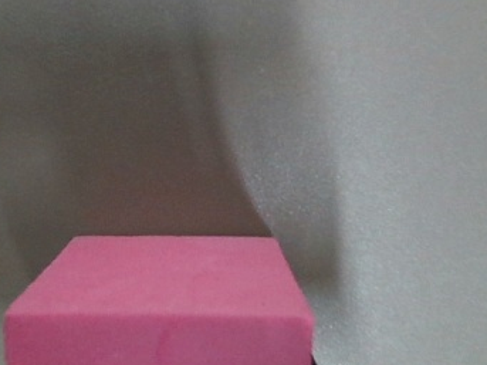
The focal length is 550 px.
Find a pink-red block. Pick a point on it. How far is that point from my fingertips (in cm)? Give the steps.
Where the fingertips would meet: pixel (173, 337), depth ≈ 16.4 cm
Pink-red block: pixel (159, 348), depth ≈ 10.5 cm
Forward = object depth - fingertip depth = 10.5 - 16.4 = -5.9 cm
Right of the fingertips ≈ 0.1 cm
Down from the fingertips ≈ -1.9 cm
Distance = sqrt(forward^2 + right^2 + down^2) = sqrt((-5.9)^2 + 0.1^2 + (-1.9)^2) = 6.2 cm
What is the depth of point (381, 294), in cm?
16.3
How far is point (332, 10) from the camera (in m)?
0.157
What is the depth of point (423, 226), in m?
0.162
